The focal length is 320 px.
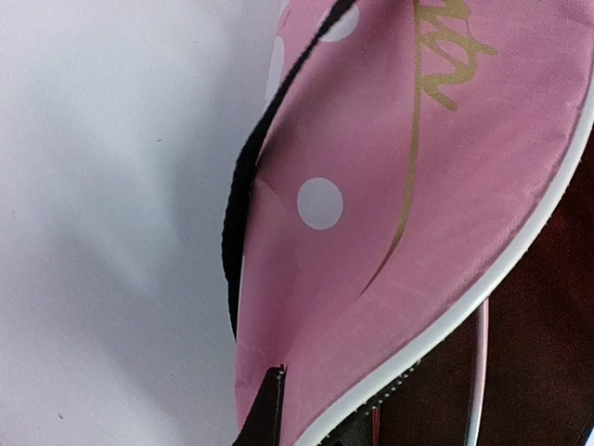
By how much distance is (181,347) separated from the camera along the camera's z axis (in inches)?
6.79

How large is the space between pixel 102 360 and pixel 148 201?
106mm

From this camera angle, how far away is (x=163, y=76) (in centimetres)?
18.8

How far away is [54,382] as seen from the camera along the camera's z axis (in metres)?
0.15

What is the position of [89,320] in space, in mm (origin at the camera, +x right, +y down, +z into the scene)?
(-123, 63, 162)

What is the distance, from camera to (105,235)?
0.560ft

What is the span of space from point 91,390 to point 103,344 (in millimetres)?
36

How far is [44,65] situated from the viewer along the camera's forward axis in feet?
0.56

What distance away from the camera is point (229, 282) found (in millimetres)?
180

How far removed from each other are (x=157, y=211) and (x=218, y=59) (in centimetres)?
11.2

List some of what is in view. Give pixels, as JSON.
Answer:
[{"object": "black strap", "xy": [243, 195]}]

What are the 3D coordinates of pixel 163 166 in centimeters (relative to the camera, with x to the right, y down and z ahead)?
(-7.6, -3.1, 18.3)

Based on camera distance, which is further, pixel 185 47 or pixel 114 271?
pixel 185 47

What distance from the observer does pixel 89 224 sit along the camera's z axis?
169 mm

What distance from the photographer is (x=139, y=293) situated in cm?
17.1

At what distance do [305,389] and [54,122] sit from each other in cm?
22.1

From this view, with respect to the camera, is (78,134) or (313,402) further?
(78,134)
